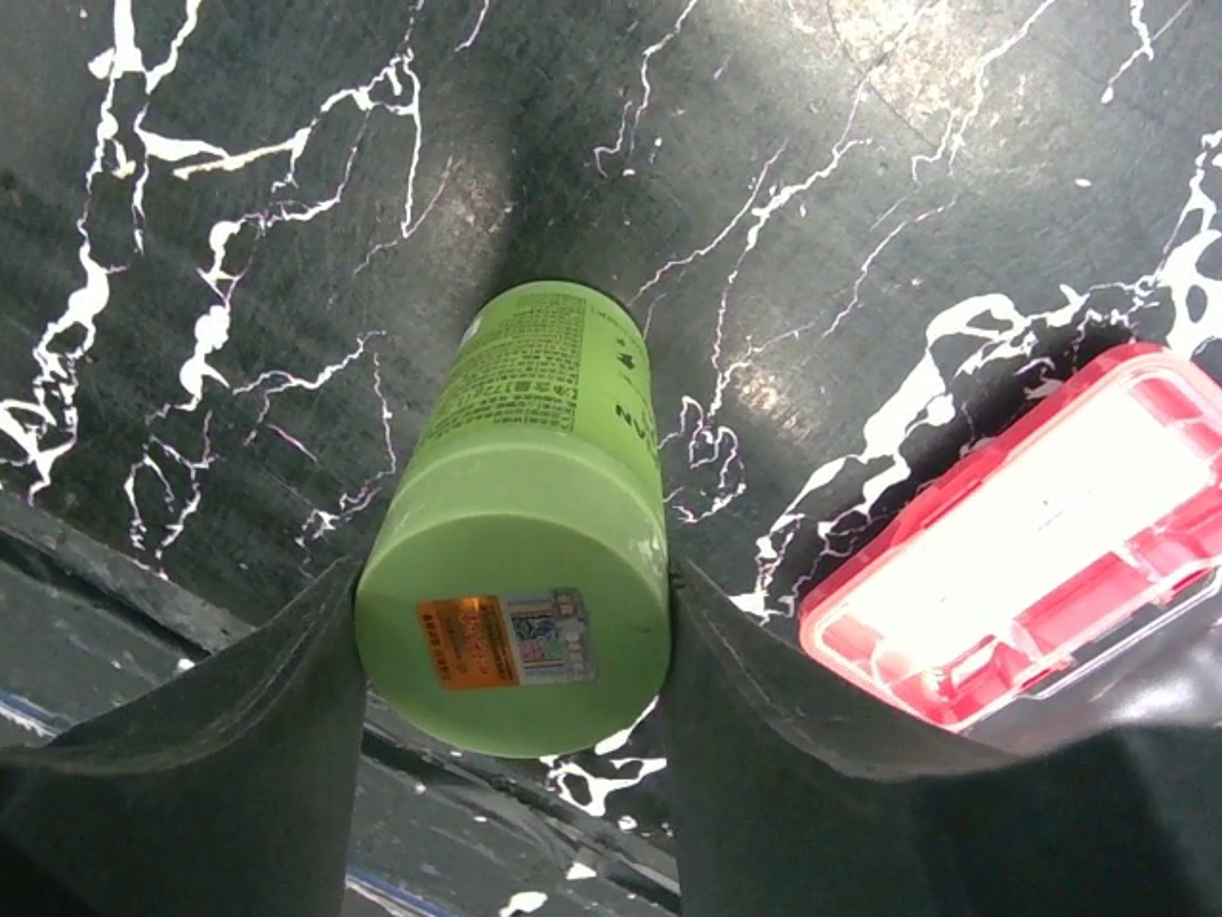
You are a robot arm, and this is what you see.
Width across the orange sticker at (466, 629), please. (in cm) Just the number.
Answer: 1.2
